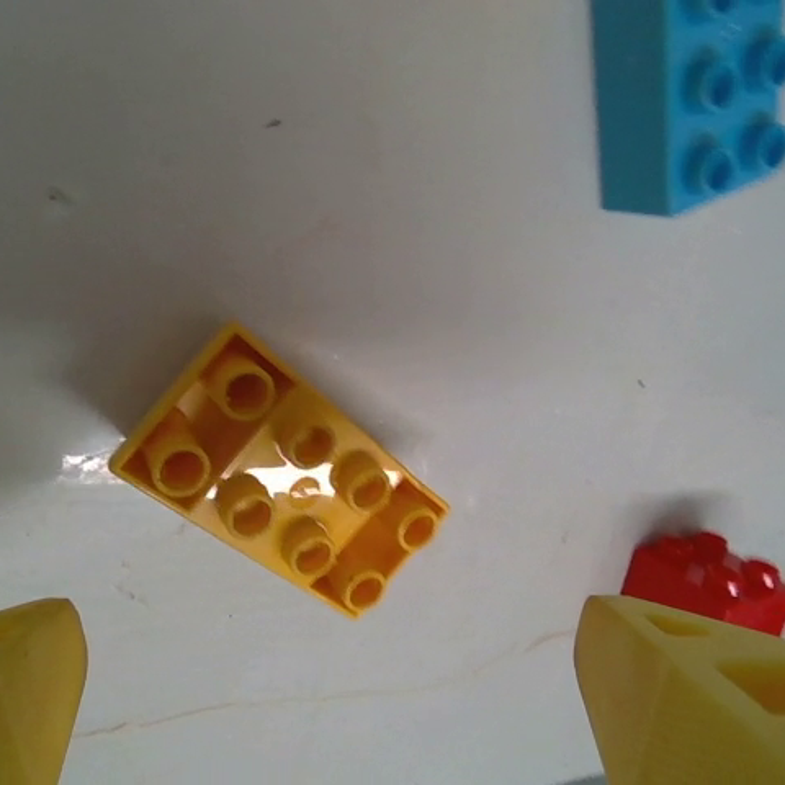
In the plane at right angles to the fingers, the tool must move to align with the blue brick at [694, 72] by 2.7 inches to the right and 2.9 inches up.
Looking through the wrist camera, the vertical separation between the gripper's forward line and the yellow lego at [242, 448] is 0.6 inches up.
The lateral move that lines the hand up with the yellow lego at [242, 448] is 0.6 inches to the left.
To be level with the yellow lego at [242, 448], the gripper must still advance 1.0 inches.
